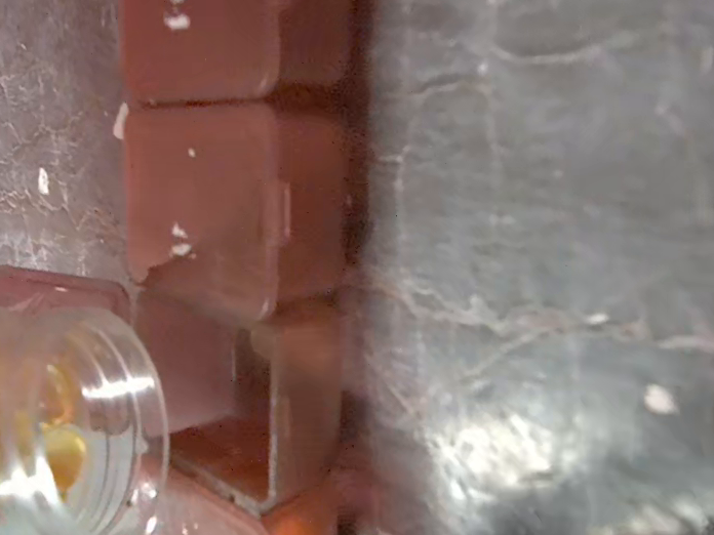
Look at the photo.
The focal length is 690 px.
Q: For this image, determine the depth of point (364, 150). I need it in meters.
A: 0.110 meters
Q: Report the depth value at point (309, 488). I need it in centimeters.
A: 10.8 centimeters
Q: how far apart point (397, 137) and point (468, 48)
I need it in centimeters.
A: 1.6 centimeters
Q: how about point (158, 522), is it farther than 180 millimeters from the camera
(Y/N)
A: N
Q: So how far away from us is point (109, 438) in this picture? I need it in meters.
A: 0.102 meters
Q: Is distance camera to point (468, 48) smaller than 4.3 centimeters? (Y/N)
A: N
